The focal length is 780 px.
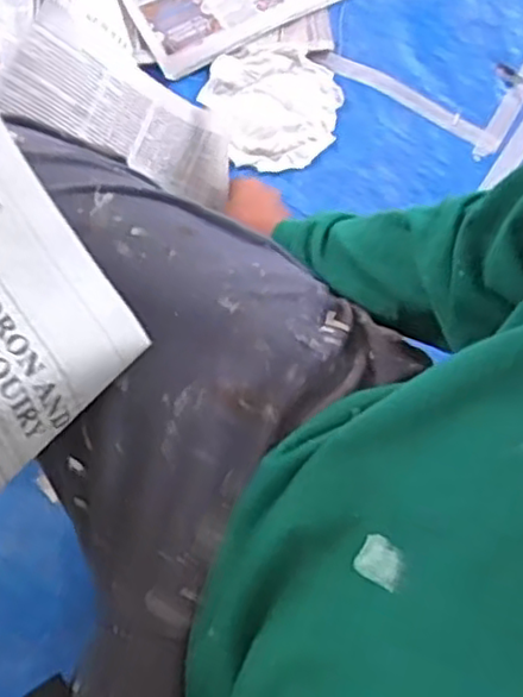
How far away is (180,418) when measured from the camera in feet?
1.51

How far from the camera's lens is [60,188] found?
454 mm

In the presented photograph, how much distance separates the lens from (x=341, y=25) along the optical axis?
3.239ft

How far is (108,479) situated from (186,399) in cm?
6.4

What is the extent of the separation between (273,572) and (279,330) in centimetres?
16.8

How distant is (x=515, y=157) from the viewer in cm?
97.6

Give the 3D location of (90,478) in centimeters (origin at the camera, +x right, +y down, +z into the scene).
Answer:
(-10.3, 7.5, 46.5)

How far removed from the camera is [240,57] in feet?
3.13

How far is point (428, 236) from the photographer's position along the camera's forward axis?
523 millimetres

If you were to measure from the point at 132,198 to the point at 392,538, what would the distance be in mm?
257

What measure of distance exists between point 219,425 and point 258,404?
3.1cm

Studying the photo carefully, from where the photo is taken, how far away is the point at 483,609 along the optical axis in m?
0.28

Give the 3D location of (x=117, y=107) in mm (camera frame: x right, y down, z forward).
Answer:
(-149, -249, 771)

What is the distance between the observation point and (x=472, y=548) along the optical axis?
0.950 ft

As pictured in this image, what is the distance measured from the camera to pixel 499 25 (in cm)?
100.9

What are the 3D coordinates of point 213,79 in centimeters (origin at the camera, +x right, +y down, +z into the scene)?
(-6.1, -33.6, 94.3)

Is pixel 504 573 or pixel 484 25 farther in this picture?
pixel 484 25

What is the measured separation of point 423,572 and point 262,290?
9.34 inches

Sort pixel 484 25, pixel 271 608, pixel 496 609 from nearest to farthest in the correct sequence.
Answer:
pixel 496 609, pixel 271 608, pixel 484 25

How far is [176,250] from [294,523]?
0.19m

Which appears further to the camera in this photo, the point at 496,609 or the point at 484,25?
the point at 484,25

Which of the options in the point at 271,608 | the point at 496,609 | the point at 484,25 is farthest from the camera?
the point at 484,25

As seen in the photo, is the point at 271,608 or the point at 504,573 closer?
the point at 504,573
